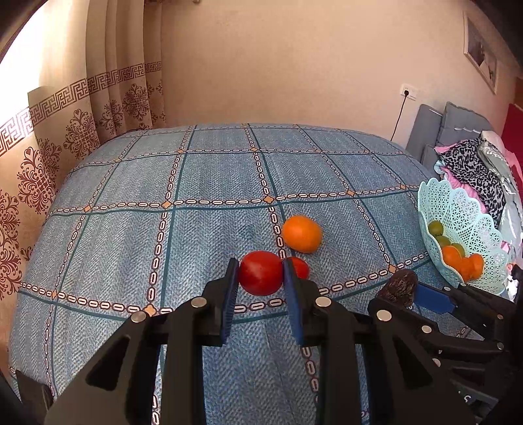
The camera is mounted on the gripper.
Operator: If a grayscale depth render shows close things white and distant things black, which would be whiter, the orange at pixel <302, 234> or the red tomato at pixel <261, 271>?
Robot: the red tomato
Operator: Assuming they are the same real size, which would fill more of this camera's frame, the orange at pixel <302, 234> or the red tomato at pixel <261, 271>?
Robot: the red tomato
